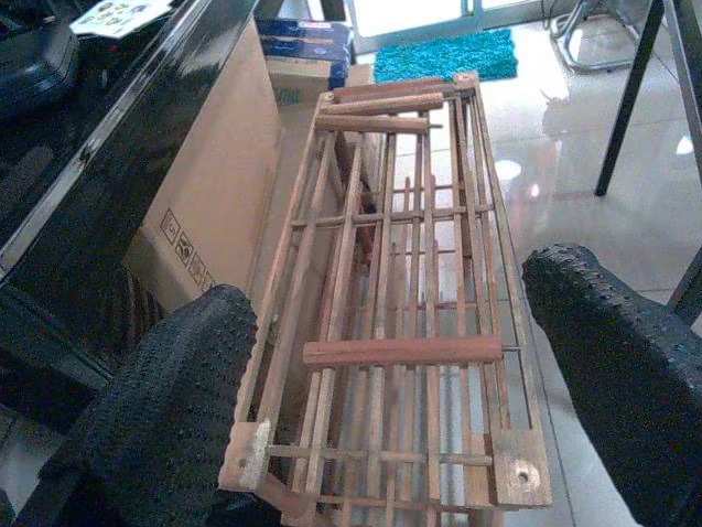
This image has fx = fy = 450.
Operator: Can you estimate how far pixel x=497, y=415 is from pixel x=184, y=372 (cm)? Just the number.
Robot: 32.8
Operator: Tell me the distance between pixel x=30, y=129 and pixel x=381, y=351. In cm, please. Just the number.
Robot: 29.2
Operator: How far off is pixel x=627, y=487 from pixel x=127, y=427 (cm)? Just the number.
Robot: 7.5
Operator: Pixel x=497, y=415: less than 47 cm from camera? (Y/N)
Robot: Y
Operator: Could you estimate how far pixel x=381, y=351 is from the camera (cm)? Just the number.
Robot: 37.4
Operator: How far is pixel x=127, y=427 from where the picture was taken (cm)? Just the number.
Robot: 6.0
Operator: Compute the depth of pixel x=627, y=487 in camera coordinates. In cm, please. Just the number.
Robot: 7.0
